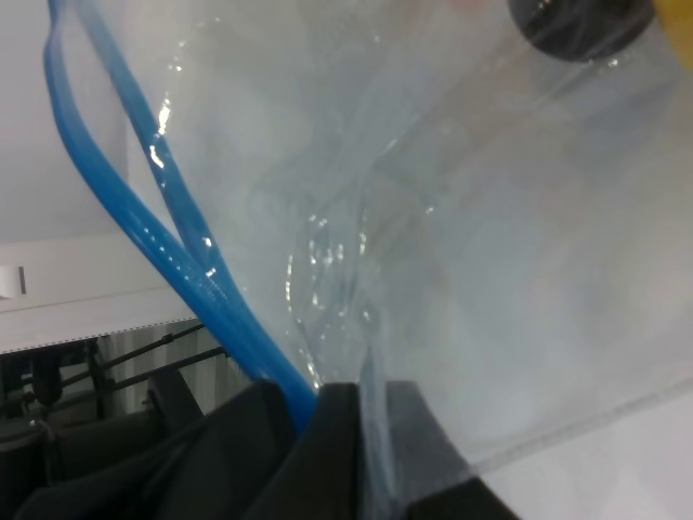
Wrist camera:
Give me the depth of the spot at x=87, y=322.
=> approximately 1.001 metres
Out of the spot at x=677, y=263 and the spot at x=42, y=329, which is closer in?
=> the spot at x=677, y=263
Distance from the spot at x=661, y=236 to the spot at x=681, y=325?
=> approximately 0.031 metres
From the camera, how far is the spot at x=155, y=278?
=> approximately 1.006 metres
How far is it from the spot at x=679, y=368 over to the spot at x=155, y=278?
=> approximately 0.881 metres
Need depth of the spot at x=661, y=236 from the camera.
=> approximately 0.225 metres
